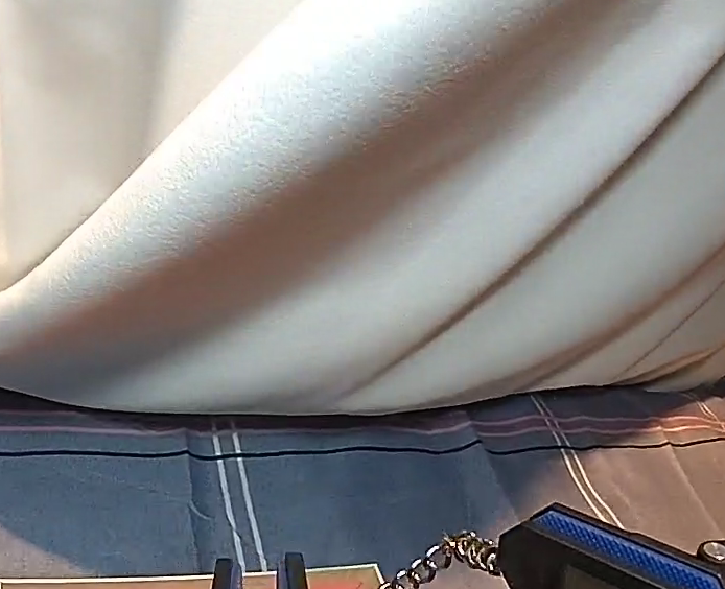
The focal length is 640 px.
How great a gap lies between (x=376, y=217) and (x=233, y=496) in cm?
22.3

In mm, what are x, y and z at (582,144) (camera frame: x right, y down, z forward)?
(94, -66, 257)

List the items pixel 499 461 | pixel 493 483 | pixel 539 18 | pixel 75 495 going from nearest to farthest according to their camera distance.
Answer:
1. pixel 539 18
2. pixel 75 495
3. pixel 493 483
4. pixel 499 461

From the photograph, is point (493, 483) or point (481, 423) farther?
point (481, 423)

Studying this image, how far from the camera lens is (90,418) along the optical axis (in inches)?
15.26

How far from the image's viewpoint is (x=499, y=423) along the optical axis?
53.9 centimetres

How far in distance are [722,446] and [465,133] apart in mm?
615

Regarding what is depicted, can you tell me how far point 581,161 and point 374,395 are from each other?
0.184 metres

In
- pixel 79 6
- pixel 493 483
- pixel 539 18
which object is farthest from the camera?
pixel 493 483

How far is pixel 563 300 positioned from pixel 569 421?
0.810ft

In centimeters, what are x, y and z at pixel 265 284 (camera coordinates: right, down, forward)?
(-4.0, -0.4, 26.6)

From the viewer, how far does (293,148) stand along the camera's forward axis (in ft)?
0.574

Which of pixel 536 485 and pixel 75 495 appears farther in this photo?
pixel 536 485

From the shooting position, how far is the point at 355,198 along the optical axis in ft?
0.753

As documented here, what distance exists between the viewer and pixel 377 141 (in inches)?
7.43

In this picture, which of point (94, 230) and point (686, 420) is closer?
point (94, 230)

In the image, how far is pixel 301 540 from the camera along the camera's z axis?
374 millimetres

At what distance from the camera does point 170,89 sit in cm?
29.0

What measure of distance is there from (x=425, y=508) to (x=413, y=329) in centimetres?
17.3

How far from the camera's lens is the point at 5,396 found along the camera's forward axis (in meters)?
0.374

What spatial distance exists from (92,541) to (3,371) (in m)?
0.110

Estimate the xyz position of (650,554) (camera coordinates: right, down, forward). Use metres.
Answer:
(0.067, 0.054, 0.125)

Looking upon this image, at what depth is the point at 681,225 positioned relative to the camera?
37.1 centimetres
